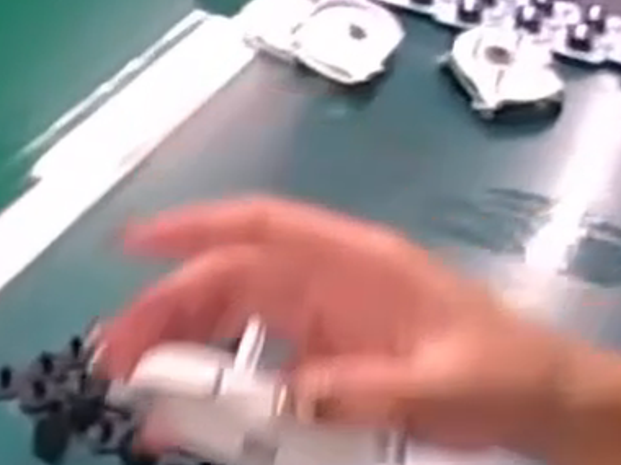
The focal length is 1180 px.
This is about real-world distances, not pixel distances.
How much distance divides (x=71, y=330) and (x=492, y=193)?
282 mm

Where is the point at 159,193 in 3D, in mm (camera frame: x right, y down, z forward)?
(-93, -24, 732)

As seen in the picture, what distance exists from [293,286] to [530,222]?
1.206 ft

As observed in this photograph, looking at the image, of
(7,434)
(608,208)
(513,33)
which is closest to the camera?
(7,434)

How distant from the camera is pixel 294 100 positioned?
81.5cm

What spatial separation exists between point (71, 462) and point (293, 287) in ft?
0.741

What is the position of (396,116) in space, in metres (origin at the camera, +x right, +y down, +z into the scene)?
(0.059, -0.080, 0.811)

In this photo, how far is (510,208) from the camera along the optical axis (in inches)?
28.94

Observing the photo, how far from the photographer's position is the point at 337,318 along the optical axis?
0.385 meters

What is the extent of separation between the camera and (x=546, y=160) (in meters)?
0.778

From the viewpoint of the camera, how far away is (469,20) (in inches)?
35.09

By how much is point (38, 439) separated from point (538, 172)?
369 millimetres

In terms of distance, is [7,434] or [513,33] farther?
[513,33]

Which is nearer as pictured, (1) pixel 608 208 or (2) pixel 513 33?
(1) pixel 608 208

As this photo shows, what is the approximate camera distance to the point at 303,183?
75.1 cm

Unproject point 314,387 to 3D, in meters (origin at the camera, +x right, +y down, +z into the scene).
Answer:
(0.001, 0.043, 0.332)

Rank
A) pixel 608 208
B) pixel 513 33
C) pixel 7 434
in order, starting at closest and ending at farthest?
pixel 7 434 < pixel 608 208 < pixel 513 33

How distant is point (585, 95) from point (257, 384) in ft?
1.846

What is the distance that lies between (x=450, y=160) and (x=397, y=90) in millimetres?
82

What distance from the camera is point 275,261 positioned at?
374 millimetres

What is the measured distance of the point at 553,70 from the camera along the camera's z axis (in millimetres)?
824

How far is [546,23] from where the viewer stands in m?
0.877
